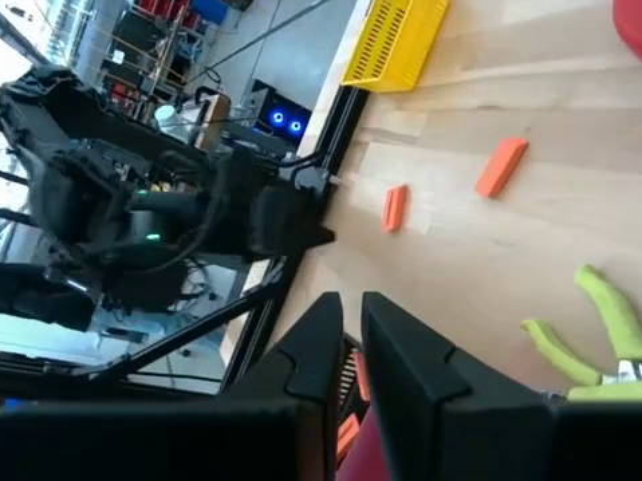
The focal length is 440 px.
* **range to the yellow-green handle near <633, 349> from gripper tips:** 0.229 meters.
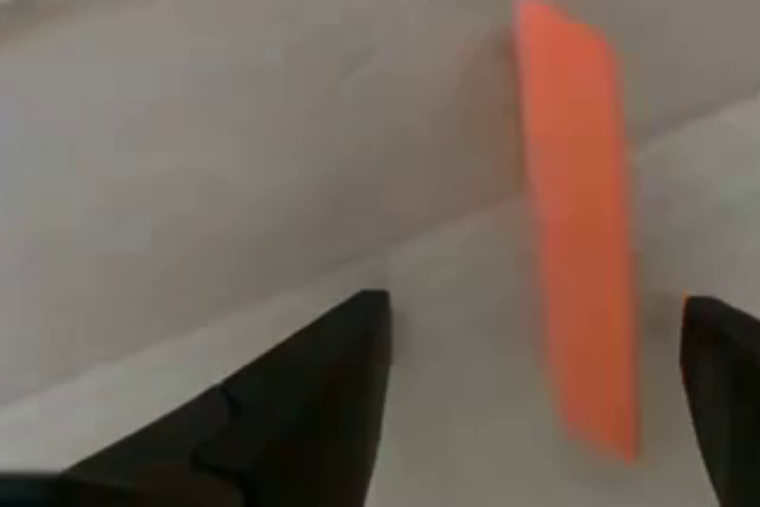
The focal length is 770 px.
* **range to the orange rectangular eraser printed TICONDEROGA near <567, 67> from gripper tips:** 0.037 meters.
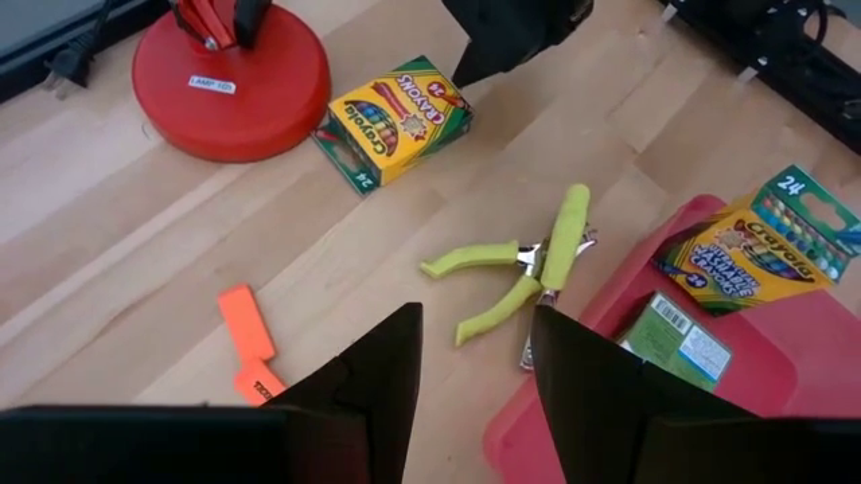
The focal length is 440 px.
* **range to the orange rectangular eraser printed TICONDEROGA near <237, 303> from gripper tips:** 0.237 meters.
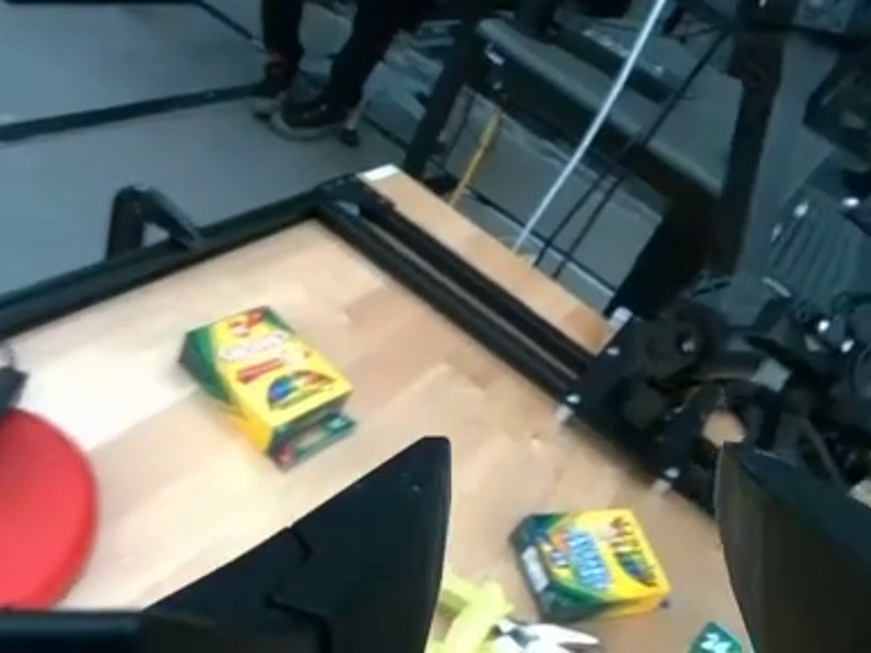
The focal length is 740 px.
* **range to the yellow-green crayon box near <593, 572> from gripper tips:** 0.430 meters.
